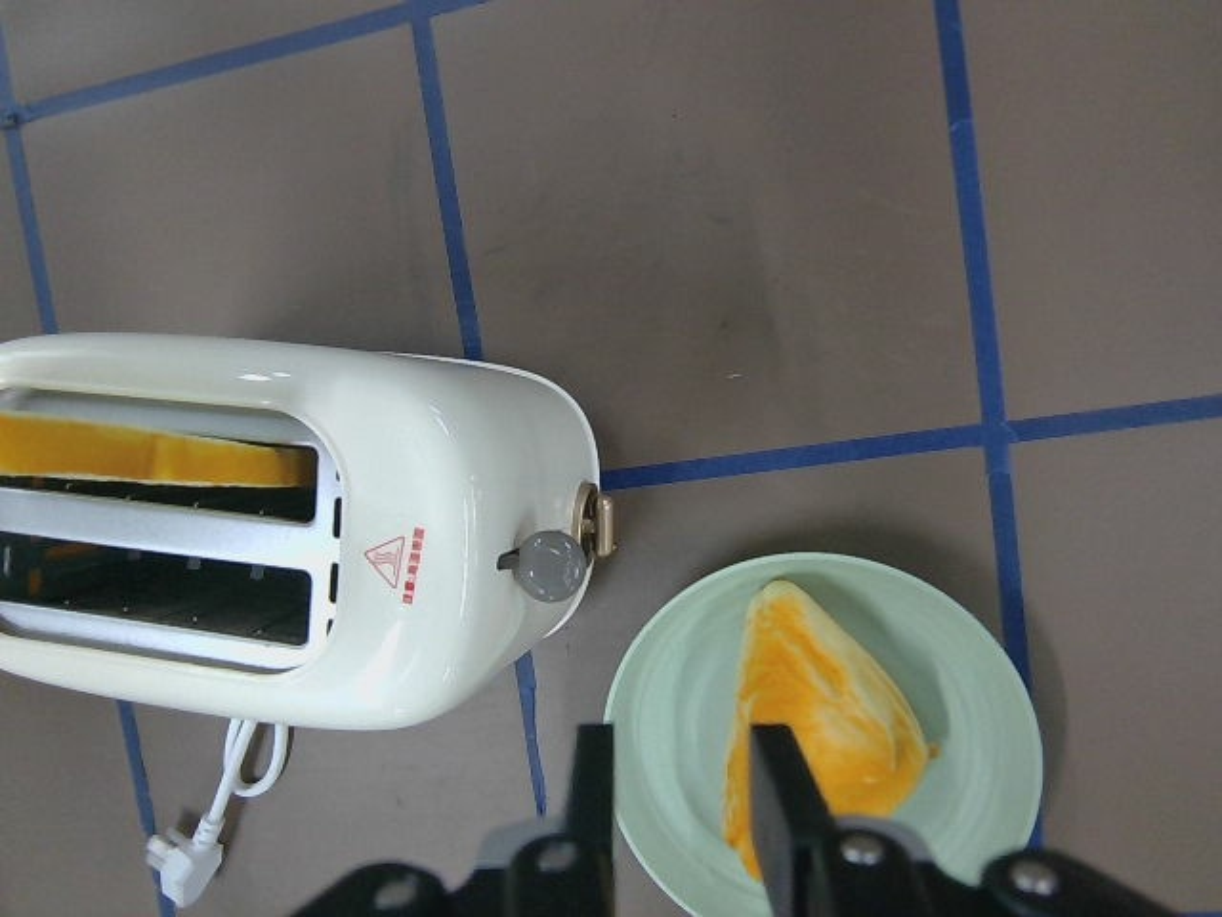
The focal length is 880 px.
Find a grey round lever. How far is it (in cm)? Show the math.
Pixel: (548, 562)
Opposite edges: (524, 541), (574, 591)
Apparent size = sqrt((574 - 524)**2 + (591 - 541)**2) = 71 px
True size ~ 2.3 cm
Depth = focal length * true size / apparent size = 880 * 2.3 / 71 = 28.5 cm
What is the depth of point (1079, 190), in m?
0.376
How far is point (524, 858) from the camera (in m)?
0.112
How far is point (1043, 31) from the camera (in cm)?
37.1
